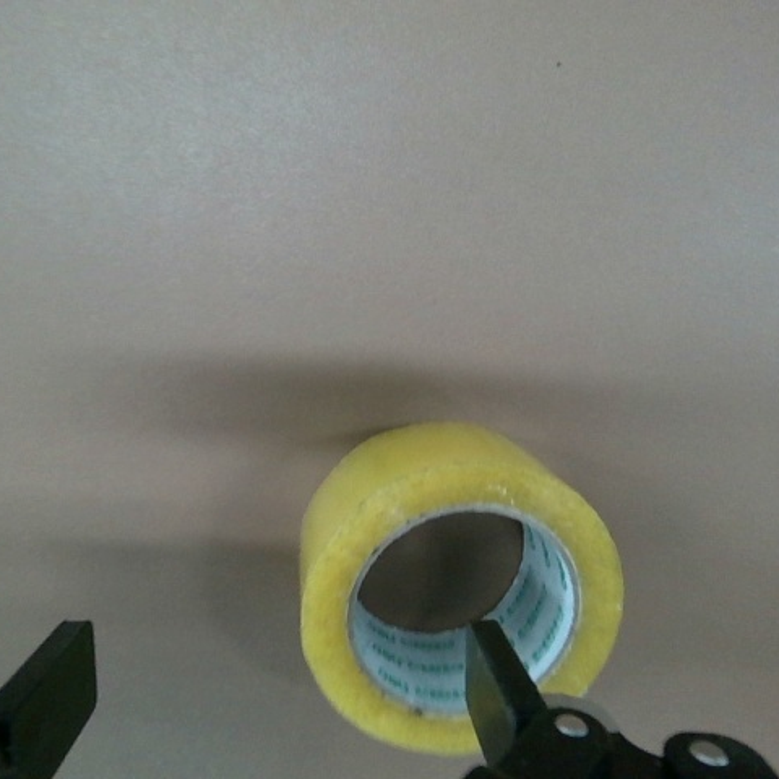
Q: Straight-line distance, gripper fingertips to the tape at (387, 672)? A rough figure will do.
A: 6 centimetres.
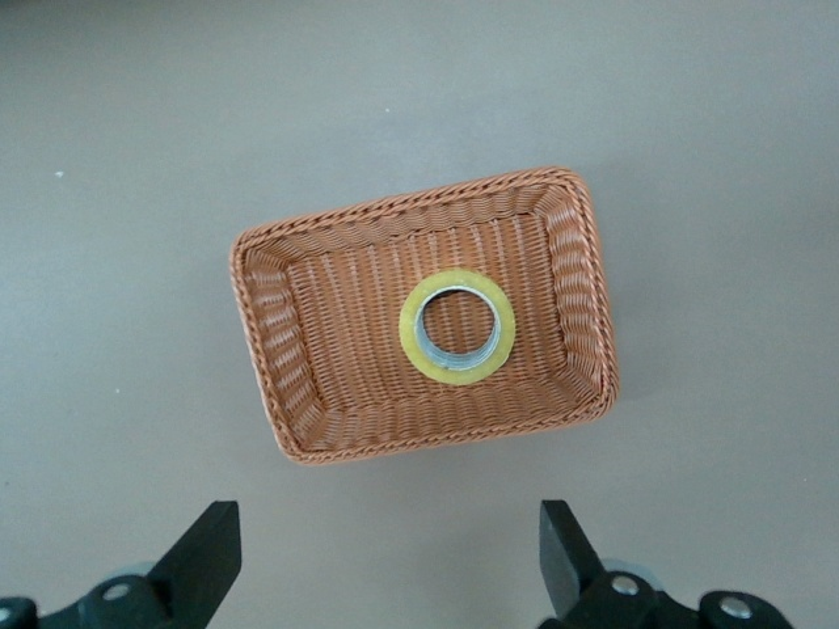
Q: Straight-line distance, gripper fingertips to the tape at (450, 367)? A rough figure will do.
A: 34 centimetres.
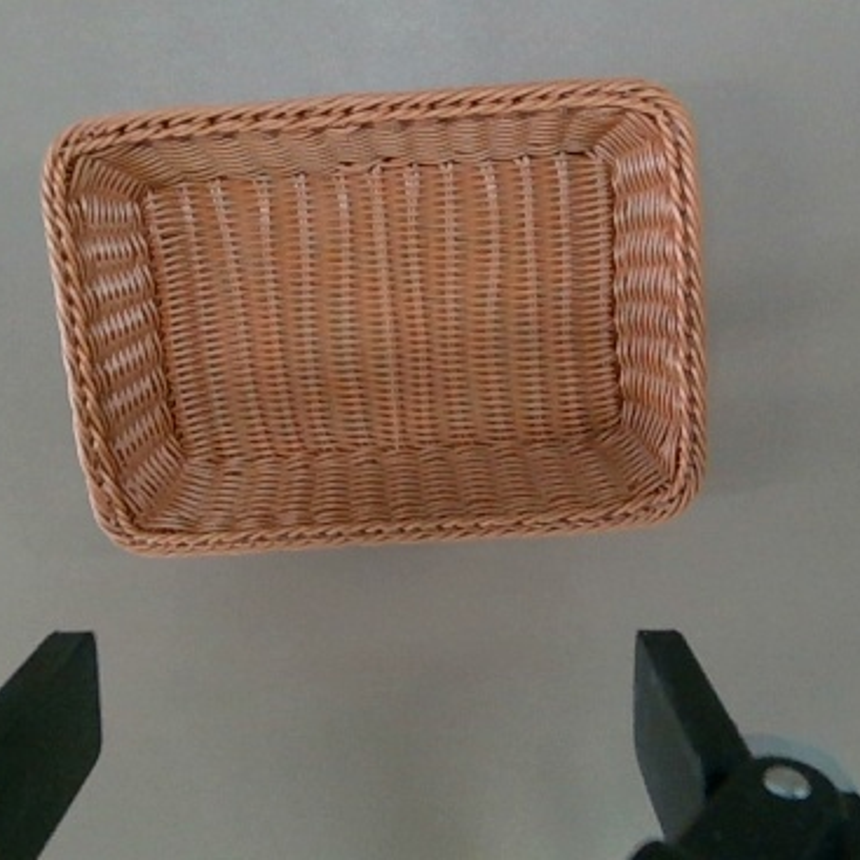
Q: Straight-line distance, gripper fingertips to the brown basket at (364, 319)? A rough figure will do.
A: 38 centimetres.
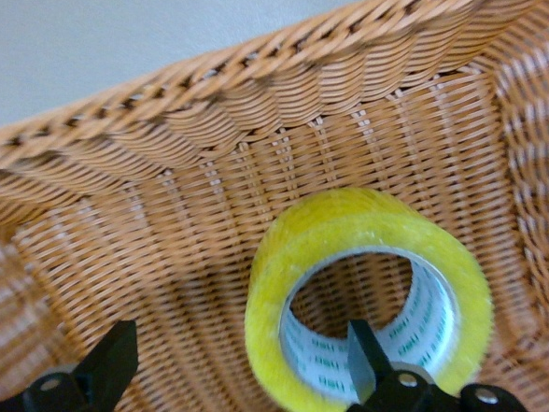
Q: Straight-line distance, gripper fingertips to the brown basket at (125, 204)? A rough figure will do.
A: 9 centimetres.
